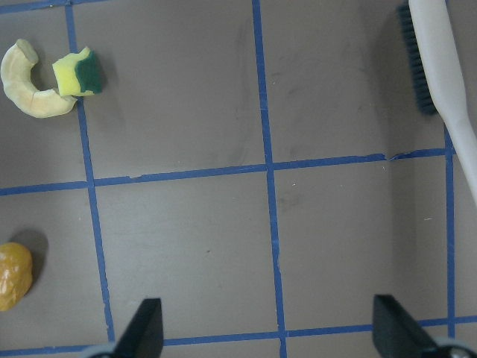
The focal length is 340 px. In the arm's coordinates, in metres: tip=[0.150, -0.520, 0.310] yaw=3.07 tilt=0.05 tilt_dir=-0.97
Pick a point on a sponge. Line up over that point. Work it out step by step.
Sponge: pixel (77, 74)
Spot straight below the gripper: (257, 209)
Gap right in the picture ≈ -0.209 m
Gap up in the picture ≈ 0.173 m
Picture right, in the arm's axes = (cos(yaw), sin(yaw)) = (cos(3.07), sin(3.07)) = (-0.997, 0.072)
Picture up, in the arm's axes = (-sin(yaw), cos(yaw)) = (-0.072, -0.997)
Move = gap right × picture right + gap up × picture up = -0.209 × (-0.997, 0.072) + 0.173 × (-0.072, -0.997) = (0.196, -0.188) m
New position = tip + move = (0.150, -0.520) + (0.196, -0.188) = (0.346, -0.708) m
Distance to move = √(0.196² + (-0.188)²) = 0.272 m
Lined up already (within 0.02 m)? 0.272 ≥ 0.02, so no
